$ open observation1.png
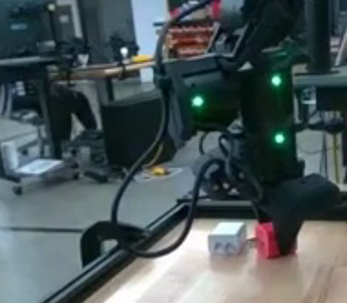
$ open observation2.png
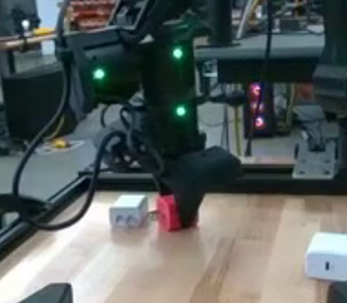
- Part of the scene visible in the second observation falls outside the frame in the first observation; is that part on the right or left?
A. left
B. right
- B
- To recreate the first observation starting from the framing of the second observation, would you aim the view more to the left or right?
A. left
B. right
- A
